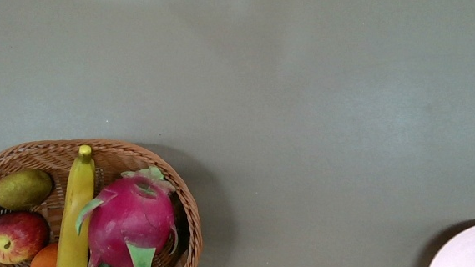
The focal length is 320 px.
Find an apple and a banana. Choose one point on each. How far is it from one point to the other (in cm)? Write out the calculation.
Apple: at (17, 234), depth ≈ 43.8 cm
Banana: at (72, 261), depth ≈ 40.4 cm
Gap across the image ≈ 9.7 cm
Depth gap = 43.8 - 40.4 = 3.4 cm
Straight-line distance = sqrt(gap across the image^2 + depth gap^2) = sqrt(9.7^2 + 3.4^2) = 10.3 cm
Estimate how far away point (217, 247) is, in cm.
47.9
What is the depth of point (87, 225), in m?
0.42
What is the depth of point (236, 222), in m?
0.47
